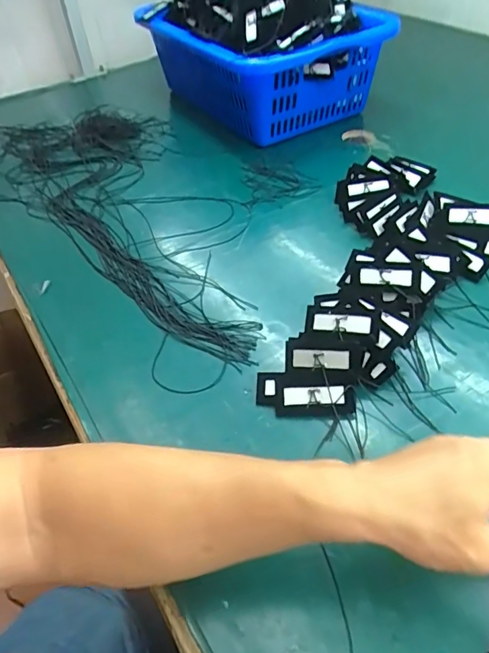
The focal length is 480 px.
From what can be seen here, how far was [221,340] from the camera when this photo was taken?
1.729 feet

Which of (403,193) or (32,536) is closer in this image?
(32,536)

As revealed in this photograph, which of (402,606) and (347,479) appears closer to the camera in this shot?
(347,479)

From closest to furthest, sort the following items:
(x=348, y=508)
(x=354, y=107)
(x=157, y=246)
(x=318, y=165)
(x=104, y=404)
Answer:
(x=348, y=508), (x=104, y=404), (x=157, y=246), (x=318, y=165), (x=354, y=107)

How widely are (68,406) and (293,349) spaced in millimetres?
231

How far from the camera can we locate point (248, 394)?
0.47m

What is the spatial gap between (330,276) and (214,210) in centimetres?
22.1

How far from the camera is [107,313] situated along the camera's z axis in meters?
0.57

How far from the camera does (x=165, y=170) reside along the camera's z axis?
818 mm

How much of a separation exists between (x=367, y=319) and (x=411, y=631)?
250 mm

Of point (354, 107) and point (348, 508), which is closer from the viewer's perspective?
point (348, 508)

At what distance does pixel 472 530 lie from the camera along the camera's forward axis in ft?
0.90

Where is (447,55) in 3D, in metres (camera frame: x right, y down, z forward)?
(0.446, -0.596, 1.059)

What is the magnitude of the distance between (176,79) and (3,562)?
929 millimetres

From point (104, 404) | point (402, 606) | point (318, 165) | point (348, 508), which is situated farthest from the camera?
point (318, 165)

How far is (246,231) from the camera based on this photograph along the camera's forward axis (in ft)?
2.20

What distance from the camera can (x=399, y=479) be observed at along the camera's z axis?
0.29m

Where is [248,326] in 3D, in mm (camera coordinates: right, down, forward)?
(4, 0, 539)

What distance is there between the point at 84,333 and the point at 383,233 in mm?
392

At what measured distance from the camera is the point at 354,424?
0.44 meters

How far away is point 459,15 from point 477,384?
121.6cm

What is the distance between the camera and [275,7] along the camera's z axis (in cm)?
74.7

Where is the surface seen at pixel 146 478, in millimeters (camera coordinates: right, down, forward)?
(-61, 95, 302)
